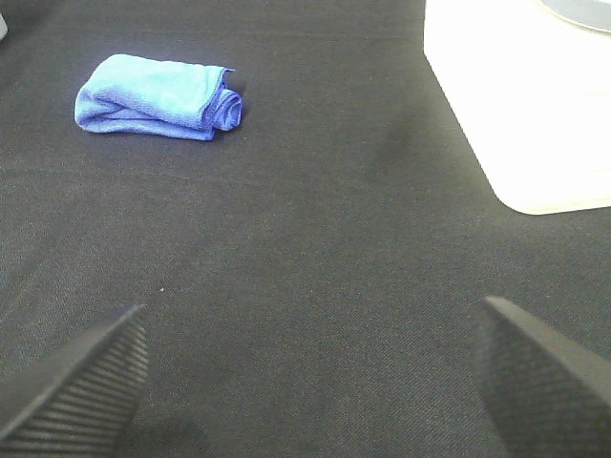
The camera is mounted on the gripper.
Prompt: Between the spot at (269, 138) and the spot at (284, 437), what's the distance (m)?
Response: 0.309 meters

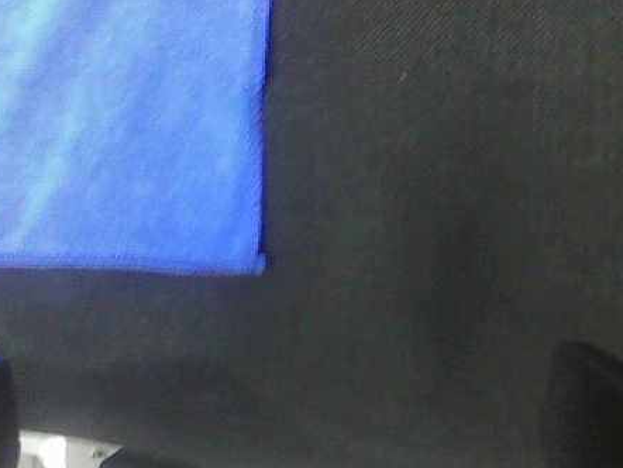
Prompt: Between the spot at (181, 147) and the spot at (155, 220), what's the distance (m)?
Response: 0.032 meters

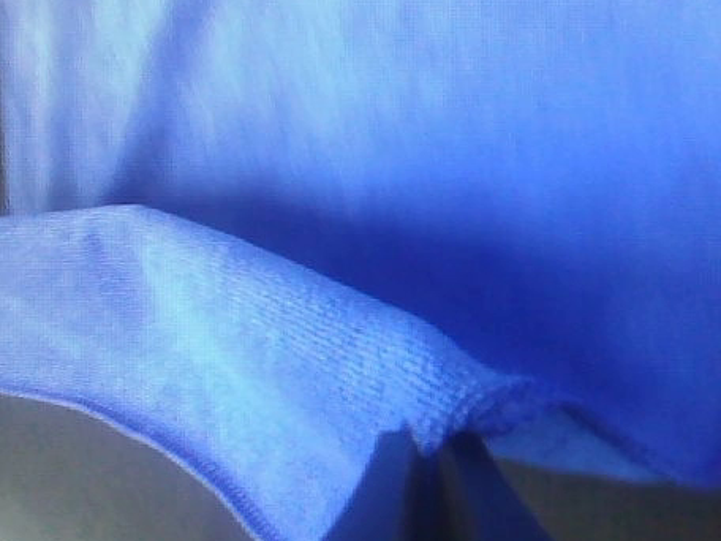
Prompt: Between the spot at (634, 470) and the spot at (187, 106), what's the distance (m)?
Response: 0.184 meters

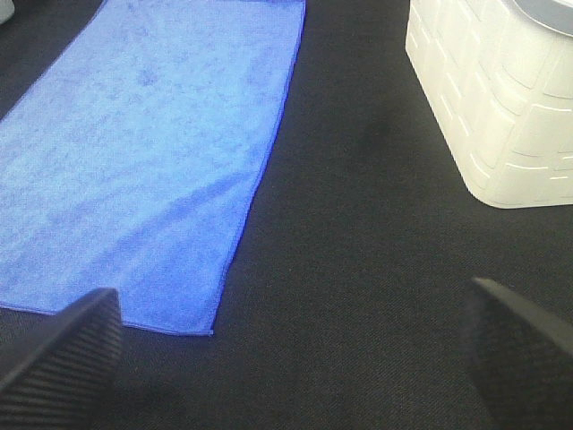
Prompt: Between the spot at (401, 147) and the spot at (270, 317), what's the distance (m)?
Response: 0.246 meters

